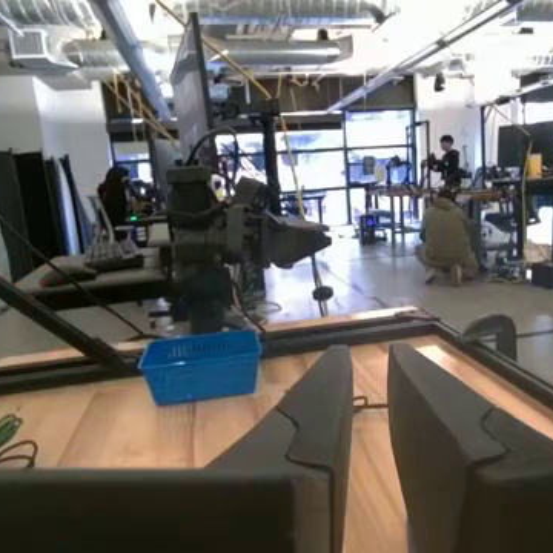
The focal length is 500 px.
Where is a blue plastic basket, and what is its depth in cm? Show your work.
Position in the image: (198, 367)
Edge pixels: (142, 374), (257, 360)
Span in pixels = √((257 - 142)² + (374 - 360)²) = 116 px
Physical span ≈ 13.8 cm
Depth = focal length · physical span / span in pixels = 500 · 13.8 / 116 = 59.5 cm
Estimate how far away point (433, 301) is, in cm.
417.5
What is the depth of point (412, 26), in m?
4.88
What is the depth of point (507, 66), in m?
5.12
